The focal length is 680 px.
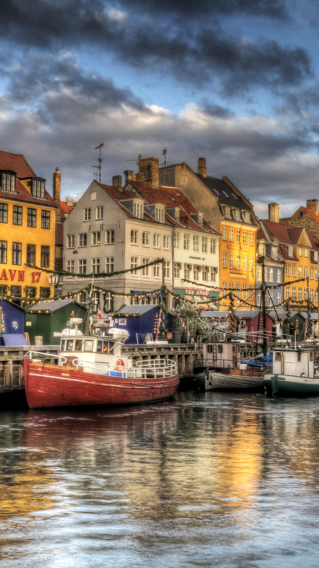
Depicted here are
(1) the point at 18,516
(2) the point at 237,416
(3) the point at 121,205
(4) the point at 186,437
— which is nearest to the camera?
(1) the point at 18,516

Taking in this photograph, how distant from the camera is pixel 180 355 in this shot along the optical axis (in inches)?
1863

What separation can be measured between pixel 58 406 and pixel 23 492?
15629 mm

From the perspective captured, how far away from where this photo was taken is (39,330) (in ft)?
153

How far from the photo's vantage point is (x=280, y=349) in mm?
41781

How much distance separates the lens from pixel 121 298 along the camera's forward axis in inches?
2320

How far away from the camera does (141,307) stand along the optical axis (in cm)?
5075

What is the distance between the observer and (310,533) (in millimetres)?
12523

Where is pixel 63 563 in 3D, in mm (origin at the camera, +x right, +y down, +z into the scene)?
(-1513, 4383, 10688)

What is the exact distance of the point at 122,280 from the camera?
196ft

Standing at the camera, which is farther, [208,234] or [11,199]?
[208,234]

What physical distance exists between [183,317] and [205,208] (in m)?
24.7

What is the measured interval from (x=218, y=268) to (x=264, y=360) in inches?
1051

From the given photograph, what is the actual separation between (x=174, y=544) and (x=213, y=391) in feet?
105

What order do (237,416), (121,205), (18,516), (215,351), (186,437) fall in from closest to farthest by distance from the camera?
(18,516) → (186,437) → (237,416) → (215,351) → (121,205)

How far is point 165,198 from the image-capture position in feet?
234

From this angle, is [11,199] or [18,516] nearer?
[18,516]

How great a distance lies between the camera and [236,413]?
3188 centimetres

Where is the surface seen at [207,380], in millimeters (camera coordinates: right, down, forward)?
(3076, 6145, 43500)

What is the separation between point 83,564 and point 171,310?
4403 centimetres

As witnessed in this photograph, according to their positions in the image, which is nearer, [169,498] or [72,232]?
[169,498]

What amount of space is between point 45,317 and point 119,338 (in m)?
14.3

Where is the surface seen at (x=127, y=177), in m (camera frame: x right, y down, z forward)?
(-3.40, -11.20, 71.81)
